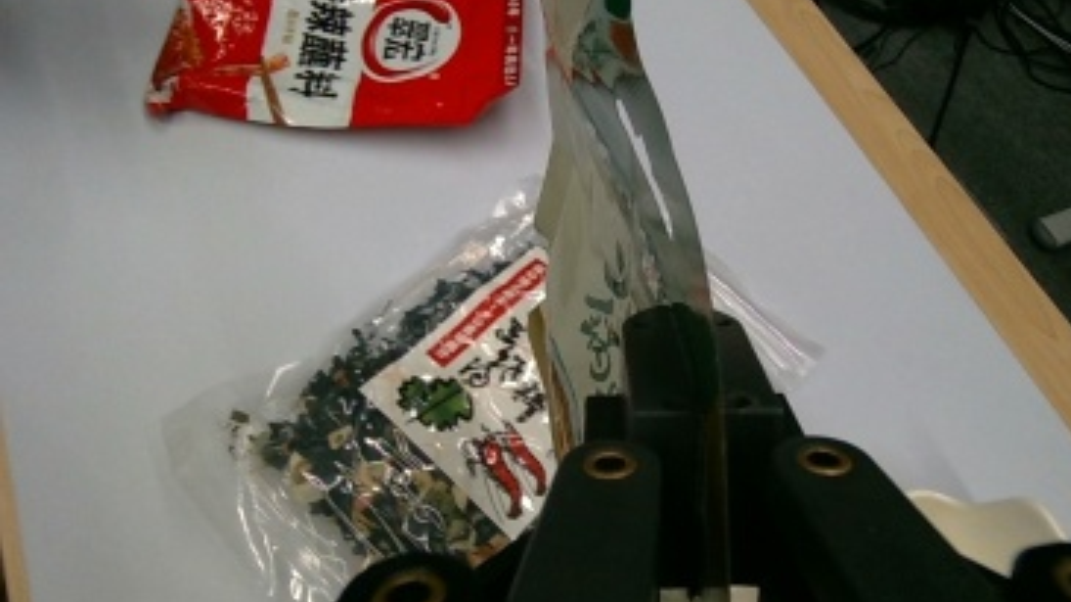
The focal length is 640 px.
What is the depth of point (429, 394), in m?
0.30
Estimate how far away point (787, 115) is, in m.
0.45
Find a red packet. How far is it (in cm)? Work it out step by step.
Position in the image: (330, 42)
Edges: (165, 45), (520, 45)
Size in the image = 520 - 165 = 355 px
Physical size ~ 20.4 cm
Depth = focal length * physical size / size in the image = 640 * 20.4 / 355 = 36.8 cm
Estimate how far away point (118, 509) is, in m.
0.28
